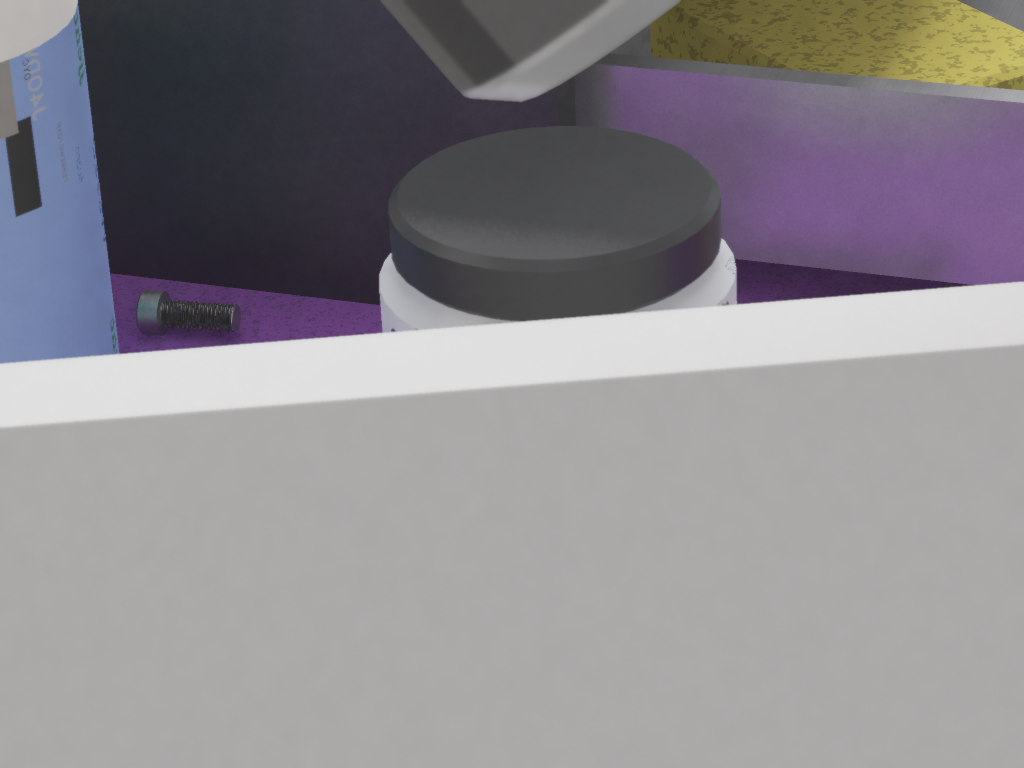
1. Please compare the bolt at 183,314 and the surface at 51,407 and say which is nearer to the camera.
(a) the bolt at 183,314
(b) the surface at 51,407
(b) the surface at 51,407
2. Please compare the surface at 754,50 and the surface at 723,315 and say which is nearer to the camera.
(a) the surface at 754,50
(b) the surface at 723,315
(b) the surface at 723,315
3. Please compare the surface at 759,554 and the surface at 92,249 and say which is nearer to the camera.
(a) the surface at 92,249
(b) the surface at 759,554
(b) the surface at 759,554
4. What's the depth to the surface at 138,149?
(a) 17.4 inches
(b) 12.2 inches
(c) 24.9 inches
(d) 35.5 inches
(d) 35.5 inches
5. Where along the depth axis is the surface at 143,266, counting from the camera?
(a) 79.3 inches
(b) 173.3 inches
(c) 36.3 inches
(c) 36.3 inches
